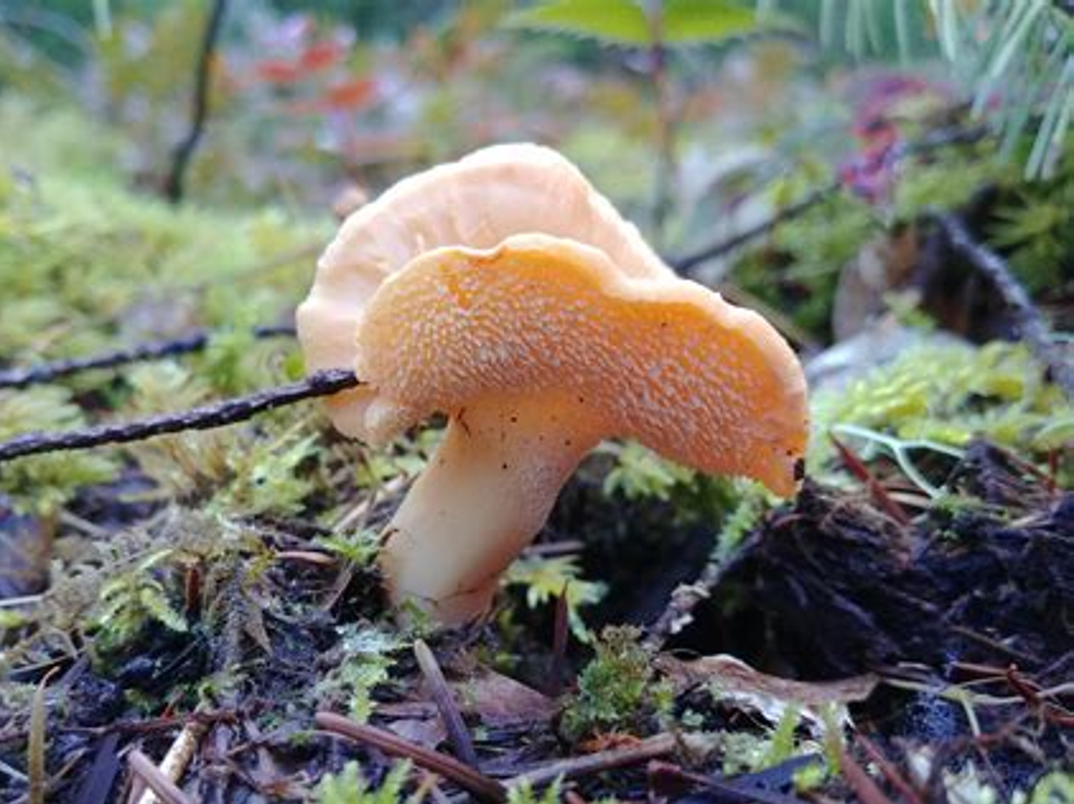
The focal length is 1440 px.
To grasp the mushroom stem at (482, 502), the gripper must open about 16 mm.
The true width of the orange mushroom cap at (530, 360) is 60 mm.
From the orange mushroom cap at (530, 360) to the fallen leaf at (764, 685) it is 48 mm.
